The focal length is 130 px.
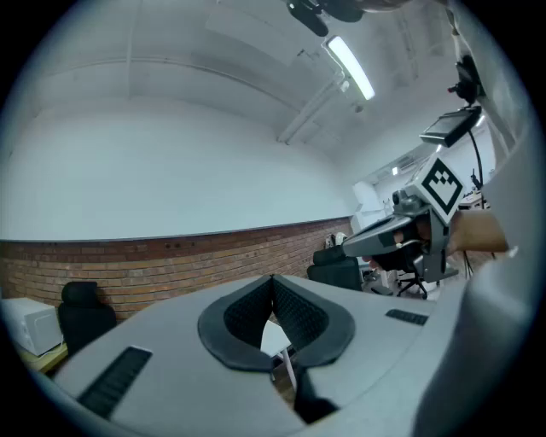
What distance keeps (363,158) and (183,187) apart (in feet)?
10.992

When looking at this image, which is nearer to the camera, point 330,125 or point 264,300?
point 264,300

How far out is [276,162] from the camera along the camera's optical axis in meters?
1.603

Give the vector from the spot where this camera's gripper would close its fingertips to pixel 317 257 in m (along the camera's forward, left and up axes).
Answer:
(1.149, -0.472, -0.385)

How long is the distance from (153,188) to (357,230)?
3.352 meters

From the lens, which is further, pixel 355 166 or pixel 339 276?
pixel 355 166

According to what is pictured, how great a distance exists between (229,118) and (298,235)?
1756 mm

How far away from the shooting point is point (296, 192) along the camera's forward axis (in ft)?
5.311

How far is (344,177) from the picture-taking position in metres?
2.808

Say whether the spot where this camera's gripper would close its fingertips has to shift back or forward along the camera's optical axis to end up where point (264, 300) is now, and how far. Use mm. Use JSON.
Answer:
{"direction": "back", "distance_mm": 18}

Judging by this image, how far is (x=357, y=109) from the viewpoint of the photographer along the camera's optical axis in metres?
1.785

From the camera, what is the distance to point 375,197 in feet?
17.830

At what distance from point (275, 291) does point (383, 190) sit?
26.648ft

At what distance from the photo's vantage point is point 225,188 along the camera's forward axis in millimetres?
1055

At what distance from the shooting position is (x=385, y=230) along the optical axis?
0.442 feet

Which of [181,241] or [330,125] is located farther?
[330,125]

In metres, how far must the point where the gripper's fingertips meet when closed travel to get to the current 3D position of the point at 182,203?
0.959

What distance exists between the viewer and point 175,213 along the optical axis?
2.490 ft

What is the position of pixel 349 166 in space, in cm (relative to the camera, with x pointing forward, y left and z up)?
(269.2, -185.9, 118.4)

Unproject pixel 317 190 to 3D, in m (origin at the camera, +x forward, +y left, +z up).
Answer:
(1.979, -0.742, 0.397)

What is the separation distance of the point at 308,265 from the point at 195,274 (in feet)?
4.014

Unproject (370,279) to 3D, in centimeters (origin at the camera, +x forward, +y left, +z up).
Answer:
(214.8, -208.9, -135.9)

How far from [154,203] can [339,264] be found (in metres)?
1.623

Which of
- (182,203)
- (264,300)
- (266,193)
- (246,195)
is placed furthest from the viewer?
(266,193)

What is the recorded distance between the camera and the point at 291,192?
1555 mm

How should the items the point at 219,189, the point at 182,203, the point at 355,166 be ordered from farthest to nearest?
the point at 355,166
the point at 219,189
the point at 182,203

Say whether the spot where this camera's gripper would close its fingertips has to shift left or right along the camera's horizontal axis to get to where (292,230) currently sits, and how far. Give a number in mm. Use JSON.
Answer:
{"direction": "right", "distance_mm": 239}
